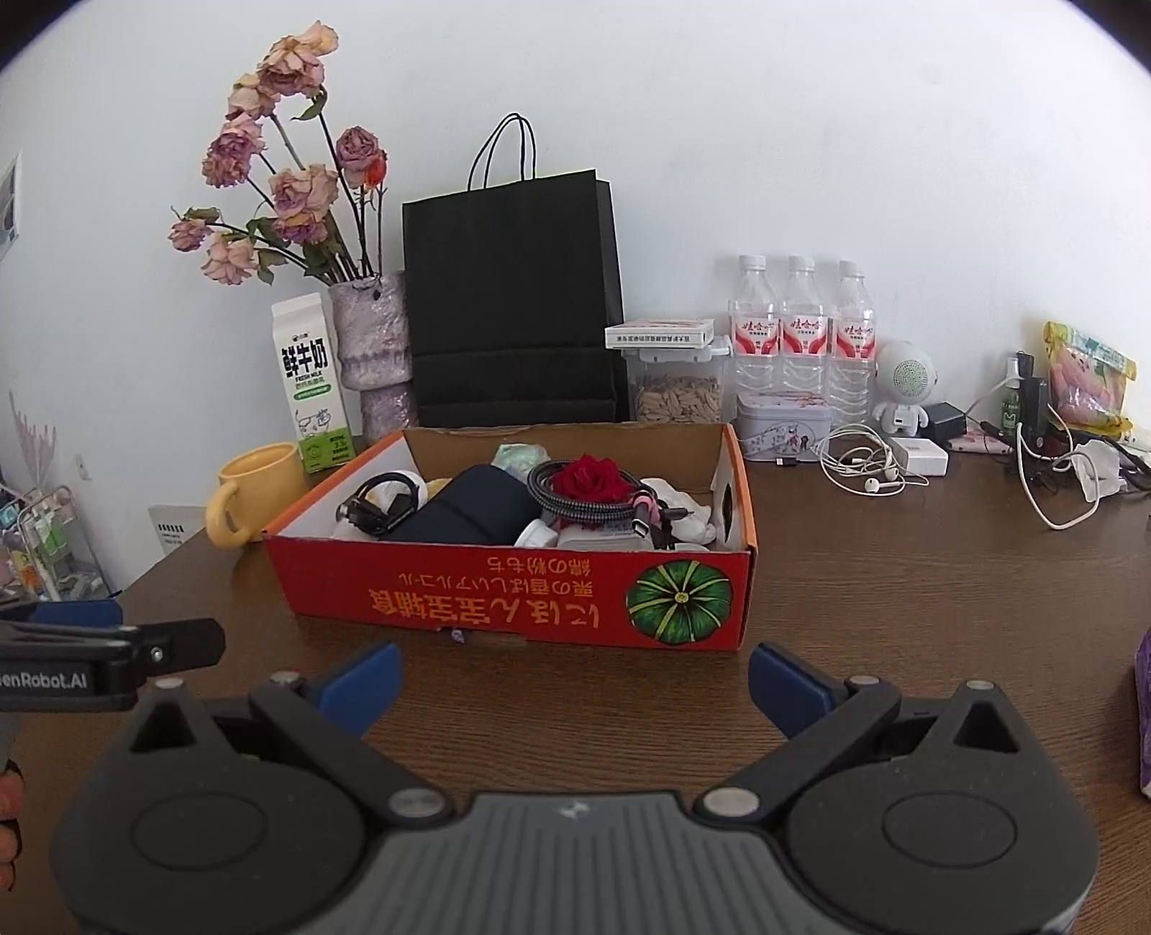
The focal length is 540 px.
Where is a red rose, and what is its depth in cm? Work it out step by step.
Position in the image: (593, 482)
Edges: (558, 472), (632, 487)
Size in the image = sqrt((632 - 558)^2 + (487 - 472)^2) = 76 px
Physical size: about 5.2 cm
Depth = focal length * physical size / size in the image = 540 * 5.2 / 76 = 36.9 cm
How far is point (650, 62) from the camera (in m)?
0.49
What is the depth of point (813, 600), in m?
0.34
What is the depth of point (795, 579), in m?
0.36
